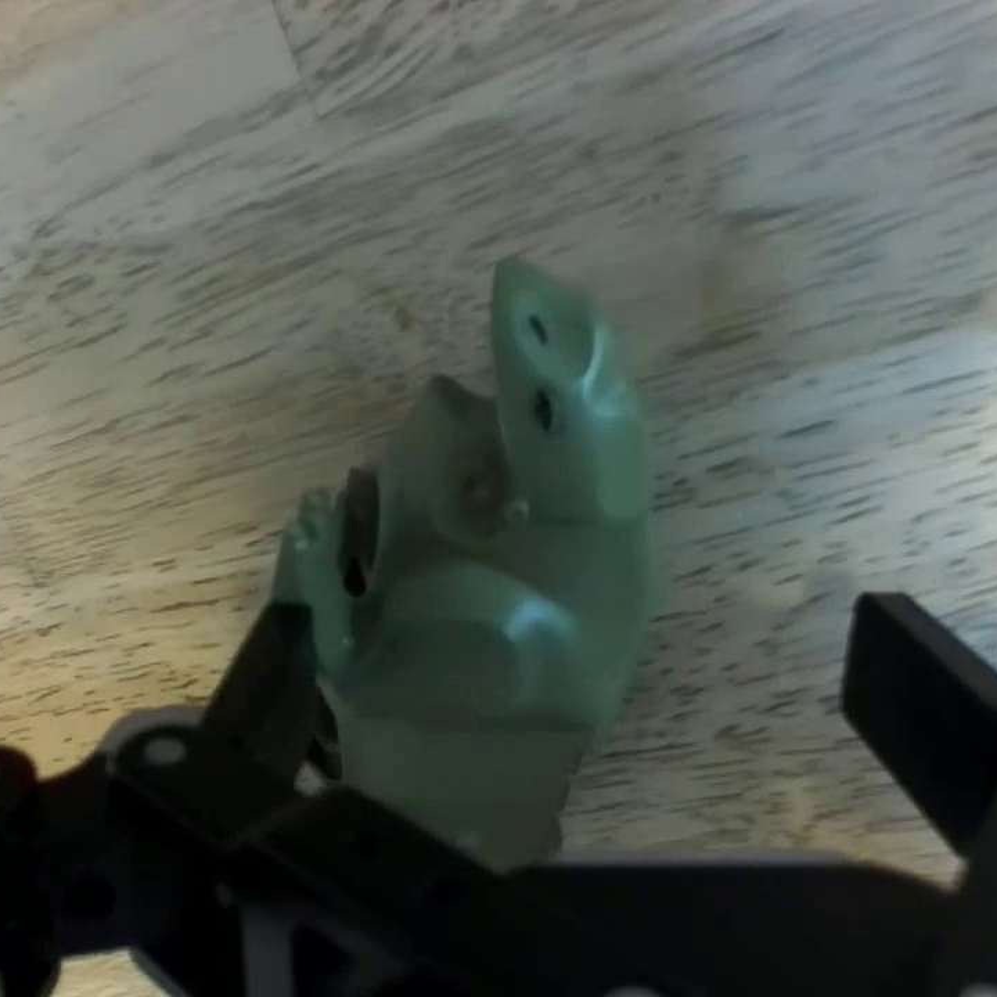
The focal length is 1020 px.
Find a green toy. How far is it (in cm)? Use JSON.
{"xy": [486, 623], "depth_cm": 15.2}
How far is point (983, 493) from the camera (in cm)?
16.5
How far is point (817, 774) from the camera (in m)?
0.19
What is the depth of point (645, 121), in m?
0.16
